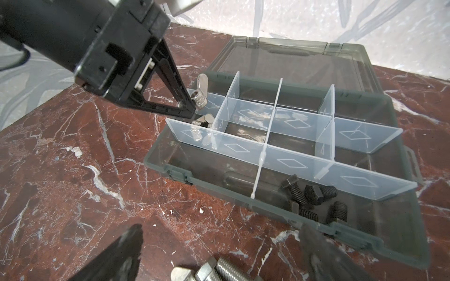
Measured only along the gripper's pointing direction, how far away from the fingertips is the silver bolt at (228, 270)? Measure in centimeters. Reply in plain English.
The silver bolt at (228, 270) lies ahead of the gripper tips, along the gripper axis, by 3.0 centimeters.
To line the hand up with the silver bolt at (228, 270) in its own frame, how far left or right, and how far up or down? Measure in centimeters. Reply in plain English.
The alignment correction needed for the silver bolt at (228, 270) in the gripper frame is 1.2 centimeters right and 10.2 centimeters down.
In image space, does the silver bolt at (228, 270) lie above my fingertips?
No.
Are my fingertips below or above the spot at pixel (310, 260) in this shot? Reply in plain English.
The fingertips appear above the spot at pixel (310, 260) in the shot.
